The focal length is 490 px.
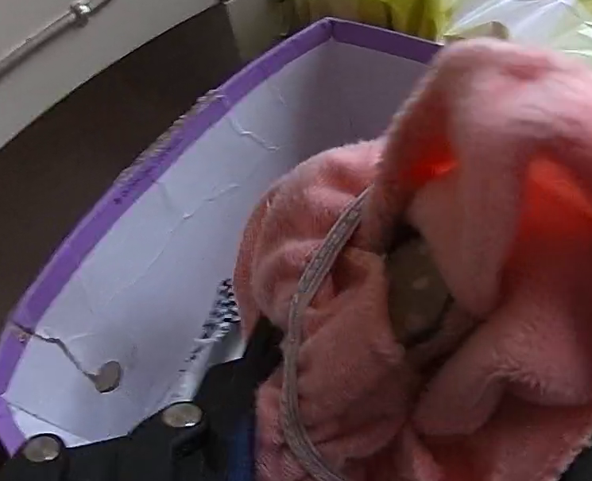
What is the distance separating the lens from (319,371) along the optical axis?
0.255 feet

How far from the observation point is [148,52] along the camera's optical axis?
288mm

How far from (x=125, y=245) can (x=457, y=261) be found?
17.8 cm

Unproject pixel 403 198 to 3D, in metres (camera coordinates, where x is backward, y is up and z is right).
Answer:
(-0.071, 0.006, 0.016)

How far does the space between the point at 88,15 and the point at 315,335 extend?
0.805ft

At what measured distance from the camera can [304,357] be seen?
82 millimetres

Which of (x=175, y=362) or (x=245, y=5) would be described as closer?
(x=175, y=362)

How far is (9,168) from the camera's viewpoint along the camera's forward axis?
0.301 m

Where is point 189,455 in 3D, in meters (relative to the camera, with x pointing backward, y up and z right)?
(-0.078, -0.037, -0.019)

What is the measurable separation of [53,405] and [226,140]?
149mm

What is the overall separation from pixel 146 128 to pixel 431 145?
304 mm

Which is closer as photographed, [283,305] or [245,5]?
[283,305]

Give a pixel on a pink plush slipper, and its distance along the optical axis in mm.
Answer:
[478,273], 59 mm

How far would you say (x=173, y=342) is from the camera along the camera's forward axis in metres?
0.258

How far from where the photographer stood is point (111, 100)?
0.980 feet

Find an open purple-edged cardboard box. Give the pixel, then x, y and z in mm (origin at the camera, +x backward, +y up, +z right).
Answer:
(121, 250), at (-209, -5, -78)

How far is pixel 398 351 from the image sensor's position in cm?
6.7

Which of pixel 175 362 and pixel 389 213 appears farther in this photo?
pixel 175 362

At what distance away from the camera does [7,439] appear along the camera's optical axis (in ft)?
0.479
